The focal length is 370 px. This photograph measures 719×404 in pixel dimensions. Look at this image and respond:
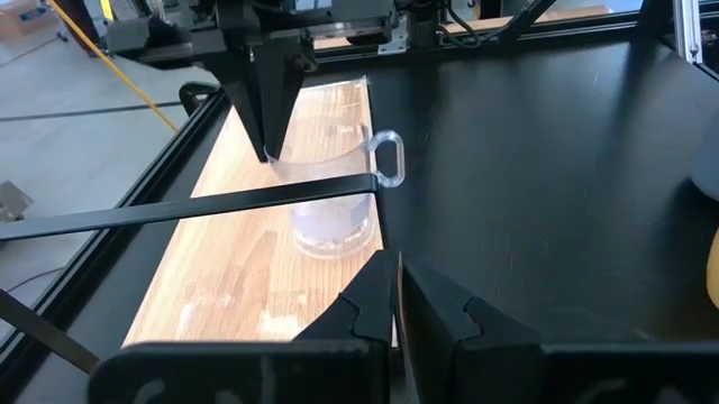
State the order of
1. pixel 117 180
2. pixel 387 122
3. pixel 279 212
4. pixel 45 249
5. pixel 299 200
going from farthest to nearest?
pixel 117 180, pixel 45 249, pixel 387 122, pixel 279 212, pixel 299 200

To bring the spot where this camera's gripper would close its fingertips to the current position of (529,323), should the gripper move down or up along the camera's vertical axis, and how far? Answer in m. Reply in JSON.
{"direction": "down", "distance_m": 0.064}

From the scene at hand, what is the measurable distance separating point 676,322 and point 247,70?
332mm

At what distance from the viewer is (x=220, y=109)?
62.5 centimetres

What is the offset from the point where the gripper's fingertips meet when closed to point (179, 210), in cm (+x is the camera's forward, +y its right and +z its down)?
(3.4, -8.3, -1.7)

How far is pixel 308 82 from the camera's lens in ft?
2.11

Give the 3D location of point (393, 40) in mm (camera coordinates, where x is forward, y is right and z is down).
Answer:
(671, 58, -305)

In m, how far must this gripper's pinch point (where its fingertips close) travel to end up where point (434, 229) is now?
0.24

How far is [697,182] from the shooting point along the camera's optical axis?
0.32m

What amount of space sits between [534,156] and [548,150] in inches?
0.82

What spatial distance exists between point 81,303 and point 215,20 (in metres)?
0.31

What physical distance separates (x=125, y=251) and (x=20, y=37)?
6026 millimetres

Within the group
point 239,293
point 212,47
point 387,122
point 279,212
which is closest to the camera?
point 212,47

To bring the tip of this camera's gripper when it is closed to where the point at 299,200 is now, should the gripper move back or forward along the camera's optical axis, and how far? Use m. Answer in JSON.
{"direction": "forward", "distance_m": 0.031}

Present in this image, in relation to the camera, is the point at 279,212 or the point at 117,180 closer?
the point at 279,212

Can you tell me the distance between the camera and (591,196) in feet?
1.13

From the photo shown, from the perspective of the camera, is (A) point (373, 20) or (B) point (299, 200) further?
(A) point (373, 20)

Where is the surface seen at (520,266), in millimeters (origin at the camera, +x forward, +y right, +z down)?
(295, 129, 50)

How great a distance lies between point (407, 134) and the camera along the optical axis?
18.75 inches

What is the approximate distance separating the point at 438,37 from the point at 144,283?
1.923 feet

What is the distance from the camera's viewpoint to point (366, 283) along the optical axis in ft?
0.27

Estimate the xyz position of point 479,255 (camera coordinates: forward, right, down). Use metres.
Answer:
(0.310, 0.100, 0.043)

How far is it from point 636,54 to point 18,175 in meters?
3.06

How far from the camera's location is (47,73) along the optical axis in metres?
3.66

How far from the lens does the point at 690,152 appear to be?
14.62 inches

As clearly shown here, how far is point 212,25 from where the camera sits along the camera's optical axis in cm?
22.0

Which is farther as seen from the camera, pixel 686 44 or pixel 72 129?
pixel 72 129
